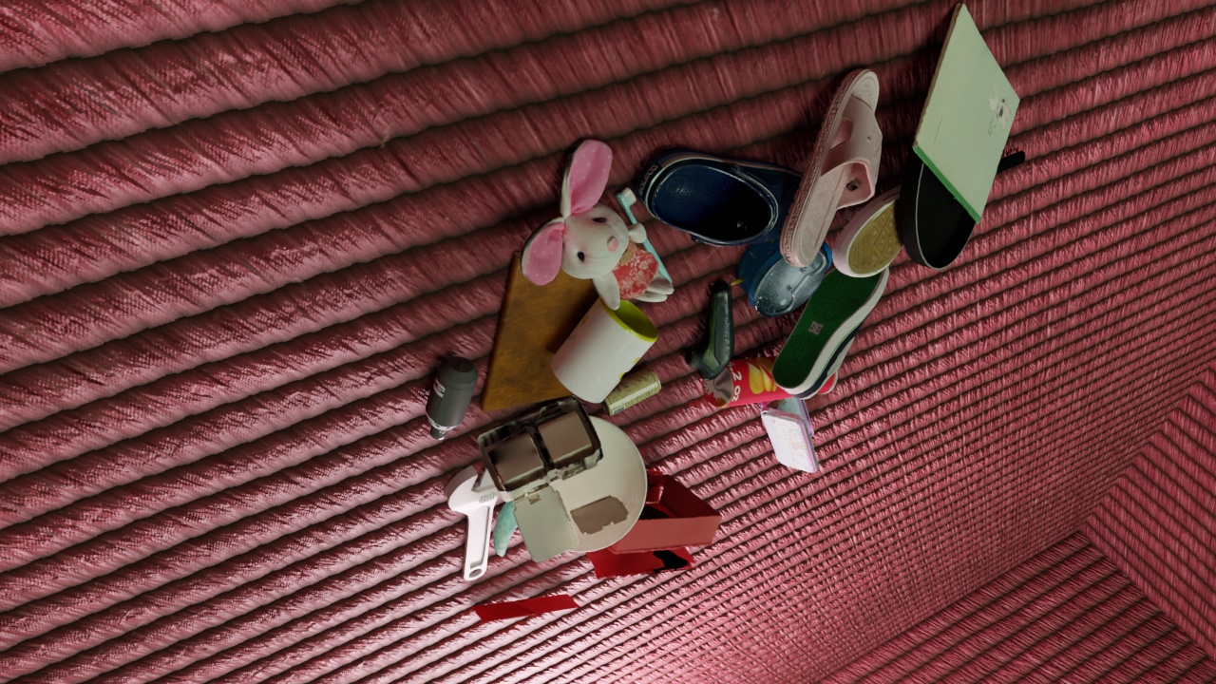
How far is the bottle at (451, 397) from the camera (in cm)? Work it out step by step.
Edge pixels: (462, 357), (438, 439)
Real size parallel to the image plane ~ 9.8 cm
Size in the image = sqrt((462 - 438)**2 + (439 - 357)**2) = 85 px
Focal length ~ 870 px
Distance from the camera = focal length * real size / size in the image = 870 * 9.8 / 85 = 100.3 cm
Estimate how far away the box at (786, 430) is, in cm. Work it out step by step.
Edge pixels: (787, 398), (809, 473)
Real size parallel to the image plane ~ 13.1 cm
Size in the image = sqrt((809 - 787)**2 + (473 - 398)**2) = 78 px
Distance from the camera = focal length * real size / size in the image = 870 * 13.1 / 78 = 146.1 cm
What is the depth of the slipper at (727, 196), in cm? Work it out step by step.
Edge pixels: (634, 186), (787, 212)
Real size parallel to the image plane ~ 17.6 cm
Size in the image = sqrt((787 - 634)**2 + (212 - 186)**2) = 155 px
Distance from the camera = focal length * real size / size in the image = 870 * 17.6 / 155 = 98.8 cm
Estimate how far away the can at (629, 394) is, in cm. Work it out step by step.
Edge pixels: (603, 404), (658, 376)
Real size parallel to the image plane ~ 8.3 cm
Size in the image = sqrt((658 - 603)**2 + (404 - 376)**2) = 62 px
Distance from the camera = focal length * real size / size in the image = 870 * 8.3 / 62 = 116.5 cm
